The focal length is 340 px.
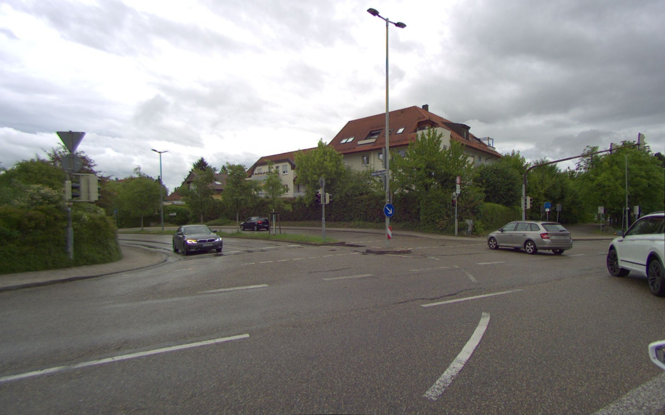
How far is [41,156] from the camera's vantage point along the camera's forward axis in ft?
61.0

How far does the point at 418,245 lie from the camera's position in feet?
56.1

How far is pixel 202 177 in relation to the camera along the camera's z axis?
3319 centimetres

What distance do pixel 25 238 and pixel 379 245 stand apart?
40.3 ft

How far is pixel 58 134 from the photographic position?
11280 millimetres

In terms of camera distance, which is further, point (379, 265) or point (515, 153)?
point (515, 153)

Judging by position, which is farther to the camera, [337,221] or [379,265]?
[337,221]

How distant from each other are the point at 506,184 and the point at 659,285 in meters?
31.7

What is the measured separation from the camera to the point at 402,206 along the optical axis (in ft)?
97.9

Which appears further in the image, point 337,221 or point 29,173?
point 337,221

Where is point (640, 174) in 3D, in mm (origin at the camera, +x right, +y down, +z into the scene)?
(36370, -4110, 40645)

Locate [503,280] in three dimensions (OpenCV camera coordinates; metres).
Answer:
(3.90, 1.59, 7.92)

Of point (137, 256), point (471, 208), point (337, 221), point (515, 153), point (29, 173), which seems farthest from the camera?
point (515, 153)

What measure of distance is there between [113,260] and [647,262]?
15686 millimetres

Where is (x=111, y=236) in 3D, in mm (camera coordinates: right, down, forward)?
(-9779, 1095, 14935)

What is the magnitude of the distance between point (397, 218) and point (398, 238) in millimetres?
9251

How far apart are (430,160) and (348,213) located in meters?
10.7

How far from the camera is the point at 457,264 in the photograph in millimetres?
10445

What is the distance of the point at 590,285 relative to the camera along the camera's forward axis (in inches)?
293

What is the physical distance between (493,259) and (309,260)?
6.35 m

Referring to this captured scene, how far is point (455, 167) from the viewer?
92.2ft

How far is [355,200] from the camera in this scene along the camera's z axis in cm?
3431

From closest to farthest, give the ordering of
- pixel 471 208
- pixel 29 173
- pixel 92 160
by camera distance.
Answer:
pixel 29 173 < pixel 92 160 < pixel 471 208
